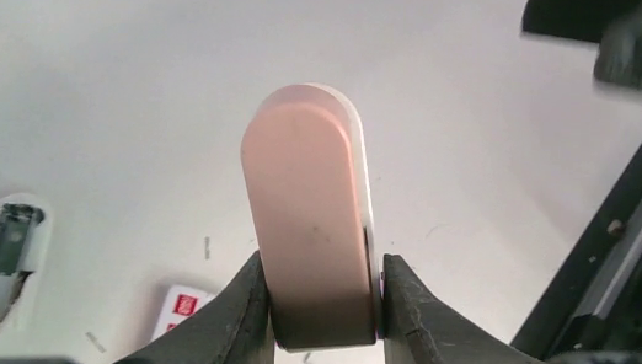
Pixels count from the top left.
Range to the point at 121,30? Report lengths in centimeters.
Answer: Approximately 31.9 centimeters.
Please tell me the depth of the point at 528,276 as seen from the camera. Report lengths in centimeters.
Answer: Maybe 36.5 centimeters.
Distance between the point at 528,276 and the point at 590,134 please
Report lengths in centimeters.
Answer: Looks like 15.3 centimeters.
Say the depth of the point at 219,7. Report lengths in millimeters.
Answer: Somewhere near 349 millimeters.
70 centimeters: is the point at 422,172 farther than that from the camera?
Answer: No.
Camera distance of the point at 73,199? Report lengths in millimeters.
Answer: Depth: 277 millimeters.
